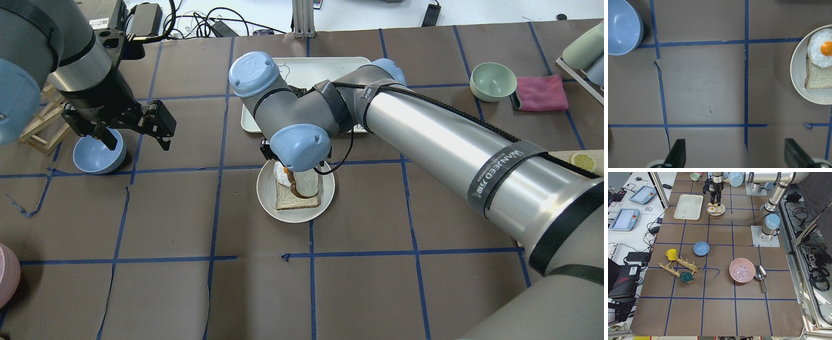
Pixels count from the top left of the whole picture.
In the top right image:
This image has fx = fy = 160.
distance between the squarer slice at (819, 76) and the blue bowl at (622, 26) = 21.2 inches
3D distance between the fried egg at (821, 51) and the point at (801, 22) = 3.4 inches
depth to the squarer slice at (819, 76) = 16.5 inches
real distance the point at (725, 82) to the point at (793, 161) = 13.3 inches
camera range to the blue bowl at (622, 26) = 17.1 inches
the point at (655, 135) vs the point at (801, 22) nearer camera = The point at (801, 22)
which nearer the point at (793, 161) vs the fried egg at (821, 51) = The point at (793, 161)
